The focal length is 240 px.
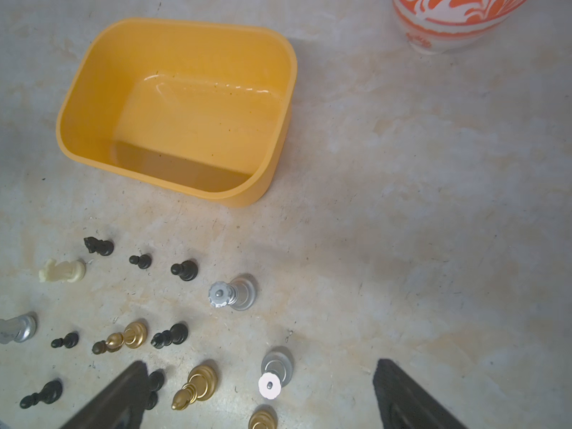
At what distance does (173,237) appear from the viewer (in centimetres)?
26.5

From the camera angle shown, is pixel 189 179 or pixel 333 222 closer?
pixel 333 222

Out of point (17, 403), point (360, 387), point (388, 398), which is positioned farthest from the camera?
point (17, 403)

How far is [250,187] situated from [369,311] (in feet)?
0.502

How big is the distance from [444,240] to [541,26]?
0.231 meters

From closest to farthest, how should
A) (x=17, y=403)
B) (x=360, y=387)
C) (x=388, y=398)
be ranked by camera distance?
(x=388, y=398), (x=360, y=387), (x=17, y=403)

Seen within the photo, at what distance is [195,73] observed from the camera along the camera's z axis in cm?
30.8

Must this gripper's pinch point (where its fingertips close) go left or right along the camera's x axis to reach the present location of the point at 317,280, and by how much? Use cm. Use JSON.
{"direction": "right", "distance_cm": 3.9}

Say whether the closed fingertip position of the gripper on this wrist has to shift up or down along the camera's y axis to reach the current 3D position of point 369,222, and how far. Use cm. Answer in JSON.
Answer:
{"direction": "up", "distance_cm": 4.6}

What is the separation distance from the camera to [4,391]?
0.242 m

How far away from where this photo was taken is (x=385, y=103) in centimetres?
27.6

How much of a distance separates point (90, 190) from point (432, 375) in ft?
1.371

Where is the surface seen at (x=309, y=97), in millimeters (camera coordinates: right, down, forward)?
(25, -125, 287)

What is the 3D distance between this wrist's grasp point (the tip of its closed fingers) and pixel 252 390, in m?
0.167

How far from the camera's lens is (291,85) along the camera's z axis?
0.215m

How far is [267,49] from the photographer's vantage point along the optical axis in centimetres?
25.3

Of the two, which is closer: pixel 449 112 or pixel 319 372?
pixel 319 372

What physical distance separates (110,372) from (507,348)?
1.242 ft

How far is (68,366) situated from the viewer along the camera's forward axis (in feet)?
0.795

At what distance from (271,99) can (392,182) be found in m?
0.161

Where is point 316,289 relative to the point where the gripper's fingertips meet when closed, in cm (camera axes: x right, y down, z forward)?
(3.8, 1.5, 14.6)

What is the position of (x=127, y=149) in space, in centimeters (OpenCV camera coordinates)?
(-20.6, -7.8, 29.4)

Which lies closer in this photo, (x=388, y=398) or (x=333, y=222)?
(x=388, y=398)

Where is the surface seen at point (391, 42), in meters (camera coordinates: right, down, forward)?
(0.117, -0.180, 0.292)

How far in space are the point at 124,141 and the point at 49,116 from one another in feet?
0.490

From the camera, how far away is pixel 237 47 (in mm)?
264

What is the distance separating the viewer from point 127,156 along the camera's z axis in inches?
11.47
